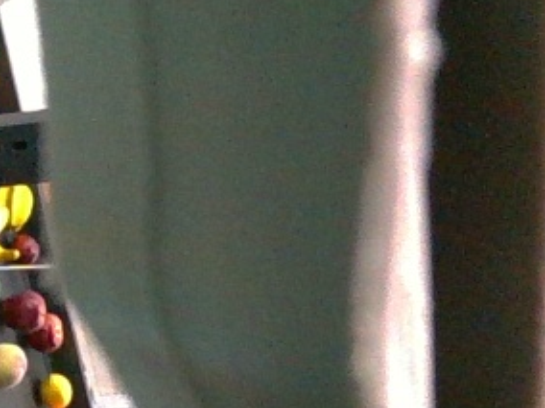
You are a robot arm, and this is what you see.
Distance (the blurred pale strip at column 233, row 249, pixel column 254, row 136): 8 mm
camera depth of the blurred pale strip at column 233, row 249: 50 mm
pixel column 215, row 125 camera depth: 48 mm
